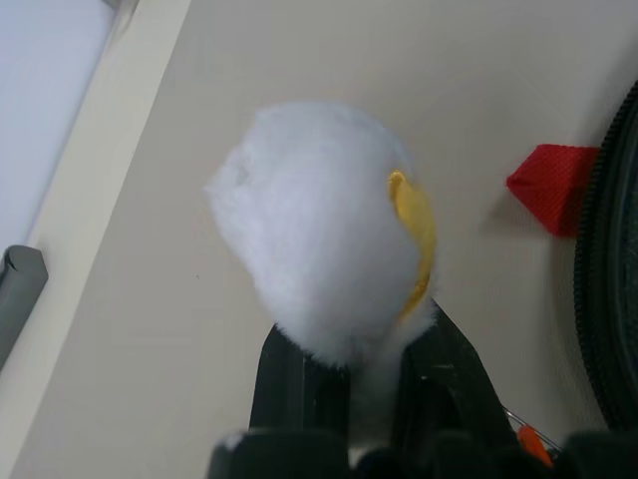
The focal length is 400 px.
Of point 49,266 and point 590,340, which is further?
point 49,266

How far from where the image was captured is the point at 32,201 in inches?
18.30

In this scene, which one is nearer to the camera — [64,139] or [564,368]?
[564,368]

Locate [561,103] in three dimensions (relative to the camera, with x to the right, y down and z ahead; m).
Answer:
(0.079, -0.044, 0.126)

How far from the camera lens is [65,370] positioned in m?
0.305

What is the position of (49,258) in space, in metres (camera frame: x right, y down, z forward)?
(-0.275, 0.019, 0.394)

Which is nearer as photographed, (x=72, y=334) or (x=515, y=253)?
(x=515, y=253)

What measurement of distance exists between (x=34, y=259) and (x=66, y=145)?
155mm

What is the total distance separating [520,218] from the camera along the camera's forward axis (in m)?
0.123

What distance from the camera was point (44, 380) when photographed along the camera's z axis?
12.69 inches

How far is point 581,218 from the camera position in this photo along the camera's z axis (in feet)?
0.356

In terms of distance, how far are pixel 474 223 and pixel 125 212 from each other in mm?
281

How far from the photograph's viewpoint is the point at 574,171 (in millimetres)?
115

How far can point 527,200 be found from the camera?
0.119 meters

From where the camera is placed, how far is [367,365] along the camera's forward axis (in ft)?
0.206

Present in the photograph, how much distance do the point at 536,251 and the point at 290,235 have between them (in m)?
0.091

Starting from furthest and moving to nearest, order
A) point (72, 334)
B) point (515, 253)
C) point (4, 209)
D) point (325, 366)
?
point (4, 209) → point (72, 334) → point (515, 253) → point (325, 366)

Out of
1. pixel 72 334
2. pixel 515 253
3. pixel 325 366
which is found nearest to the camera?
pixel 325 366

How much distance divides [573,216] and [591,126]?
0.030m

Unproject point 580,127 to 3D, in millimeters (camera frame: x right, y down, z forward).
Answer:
(82, -35, 121)

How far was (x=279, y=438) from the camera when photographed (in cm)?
4.9

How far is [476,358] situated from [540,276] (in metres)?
0.066

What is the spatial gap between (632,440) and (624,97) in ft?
0.359
